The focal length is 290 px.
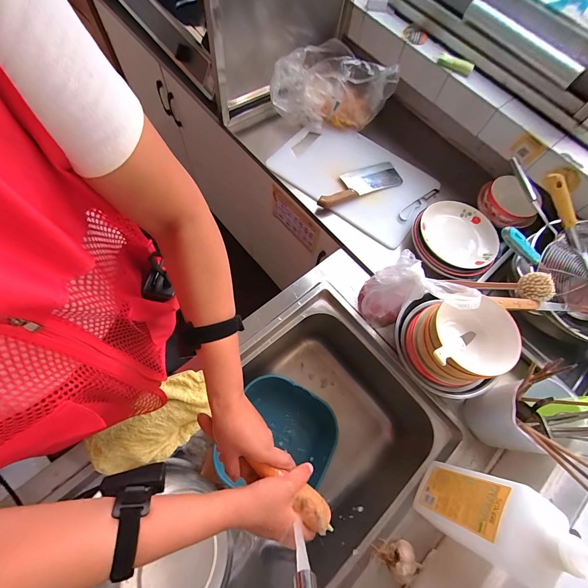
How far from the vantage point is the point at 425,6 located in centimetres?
75.6

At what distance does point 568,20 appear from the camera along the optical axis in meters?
0.681

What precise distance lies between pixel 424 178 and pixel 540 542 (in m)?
0.816

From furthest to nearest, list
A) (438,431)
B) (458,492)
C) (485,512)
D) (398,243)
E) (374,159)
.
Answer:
(374,159) → (398,243) → (438,431) → (458,492) → (485,512)

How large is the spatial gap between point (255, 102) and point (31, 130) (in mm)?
804

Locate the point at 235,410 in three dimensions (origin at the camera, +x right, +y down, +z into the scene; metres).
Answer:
(-0.075, 0.150, 0.374)

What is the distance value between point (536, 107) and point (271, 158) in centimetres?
67.1

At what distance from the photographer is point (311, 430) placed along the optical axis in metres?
0.715

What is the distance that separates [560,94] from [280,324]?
849mm

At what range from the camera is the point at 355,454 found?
0.750m

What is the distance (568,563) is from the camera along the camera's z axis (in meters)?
0.299

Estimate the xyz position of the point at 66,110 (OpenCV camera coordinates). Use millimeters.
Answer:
(-158, -128, 201)

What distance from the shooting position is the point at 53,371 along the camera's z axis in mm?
289

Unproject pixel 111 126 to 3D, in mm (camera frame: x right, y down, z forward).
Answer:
(-142, -131, 226)

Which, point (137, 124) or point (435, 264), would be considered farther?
point (435, 264)

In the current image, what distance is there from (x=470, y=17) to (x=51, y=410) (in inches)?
43.95

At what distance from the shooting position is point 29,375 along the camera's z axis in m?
0.265

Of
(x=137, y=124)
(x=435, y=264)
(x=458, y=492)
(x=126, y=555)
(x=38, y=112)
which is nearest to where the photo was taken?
(x=38, y=112)

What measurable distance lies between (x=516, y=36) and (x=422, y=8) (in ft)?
0.884

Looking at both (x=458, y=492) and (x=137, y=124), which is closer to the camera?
(x=137, y=124)

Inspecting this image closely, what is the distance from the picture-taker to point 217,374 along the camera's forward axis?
369 millimetres

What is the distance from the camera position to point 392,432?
0.746 meters

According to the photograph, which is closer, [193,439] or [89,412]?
[89,412]
